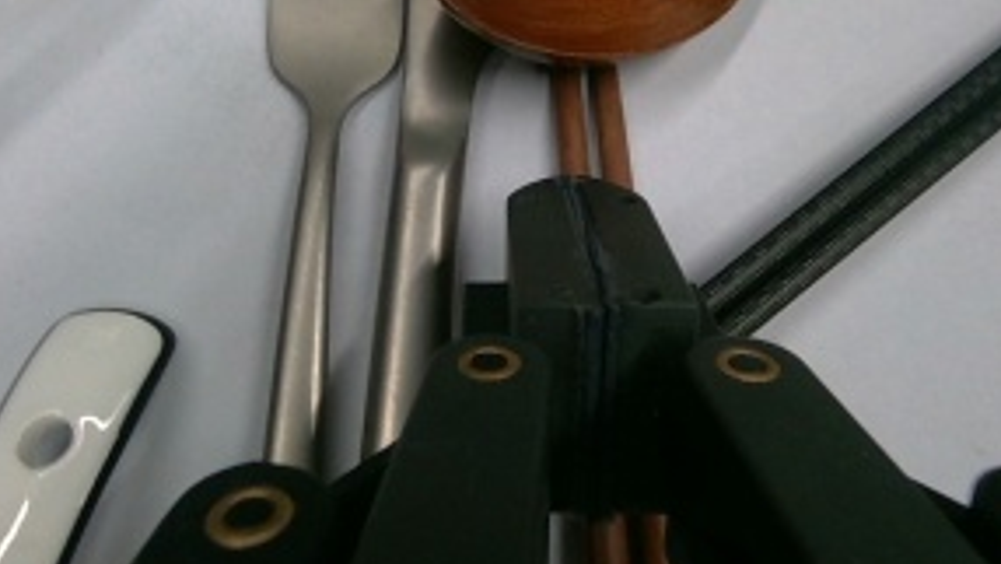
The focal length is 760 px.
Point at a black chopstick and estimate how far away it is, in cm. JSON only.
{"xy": [883, 183], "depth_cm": 13.1}
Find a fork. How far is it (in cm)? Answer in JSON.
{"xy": [337, 5], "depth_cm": 13.4}
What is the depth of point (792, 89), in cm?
13.9
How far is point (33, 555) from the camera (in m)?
0.089
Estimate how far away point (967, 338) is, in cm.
12.3
